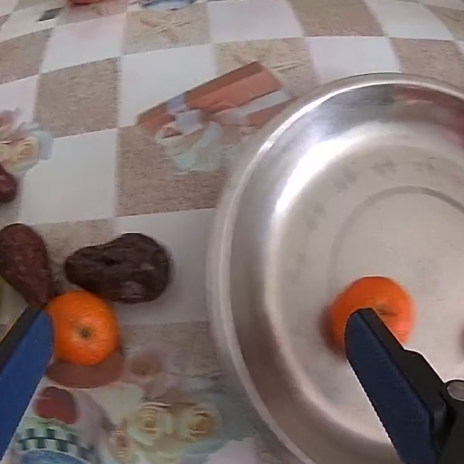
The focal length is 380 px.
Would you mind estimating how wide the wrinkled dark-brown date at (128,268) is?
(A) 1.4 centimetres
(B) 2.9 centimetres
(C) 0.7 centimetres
(B) 2.9 centimetres
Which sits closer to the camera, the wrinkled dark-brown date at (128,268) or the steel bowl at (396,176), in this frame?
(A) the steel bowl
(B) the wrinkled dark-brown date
(B) the wrinkled dark-brown date
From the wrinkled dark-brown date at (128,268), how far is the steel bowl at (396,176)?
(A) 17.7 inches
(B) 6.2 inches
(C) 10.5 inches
(B) 6.2 inches
